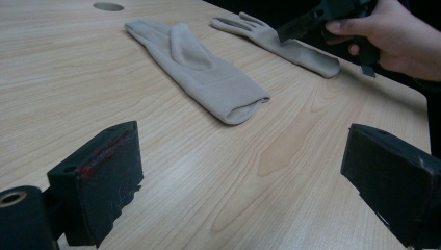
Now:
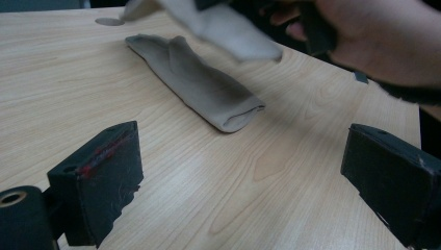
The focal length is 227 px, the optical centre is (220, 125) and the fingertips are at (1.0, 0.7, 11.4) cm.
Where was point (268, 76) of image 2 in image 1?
[273, 67]
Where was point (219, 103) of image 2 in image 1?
[223, 94]
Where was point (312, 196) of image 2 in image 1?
[319, 193]
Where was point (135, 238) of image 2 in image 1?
[133, 235]
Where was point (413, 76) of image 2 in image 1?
[436, 75]
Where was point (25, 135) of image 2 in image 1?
[16, 123]
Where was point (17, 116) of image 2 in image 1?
[8, 102]
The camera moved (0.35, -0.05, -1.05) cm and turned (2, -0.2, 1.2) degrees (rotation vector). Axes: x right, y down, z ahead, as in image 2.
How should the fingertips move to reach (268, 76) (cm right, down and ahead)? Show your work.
Same point in image 1: (273, 67)
Lens distortion: small
Corrected for the turn = (273, 67) rotated by (-2, 0.2, -1.2) degrees = (272, 74)
Parallax in x = 272 - 268 = 4 px, too small to triangulate
Depth ≈ 34.9 cm
Right of the camera = (x - centre x) · depth / focal length = (268 - 220) · 34.9 / 227 = 7.4 cm
Down from the camera = (y - centre y) · depth / focal length = (76 - 125) · 34.9 / 227 = -7.5 cm
Offset = (right, down, depth) - fingertips = (7.4, -7.5, 34.9) - (1.0, 0.7, 11.4) = (6.4, -8.2, 23.5) cm
Would the fingertips close on that exact spot? no
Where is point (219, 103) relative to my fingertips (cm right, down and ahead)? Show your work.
Same point in image 1: (223, 94)
Lens distortion: small
Corrected for the turn = (223, 94) rotated by (-2, 0.2, -1.2) degrees = (223, 102)
Parallax in x = 223 - 219 = 4 px, too small to triangulate
Depth ≈ 26.2 cm
Right of the camera = (x - centre x) · depth / focal length = (219 - 220) · 26.2 / 227 = -0.1 cm
Down from the camera = (y - centre y) · depth / focal length = (103 - 125) · 26.2 / 227 = -2.5 cm
Offset = (right, down, depth) - fingertips = (-0.1, -2.5, 26.2) - (1.0, 0.7, 11.4) = (-1.1, -3.2, 14.8) cm
Would the fingertips close on that exact spot? no
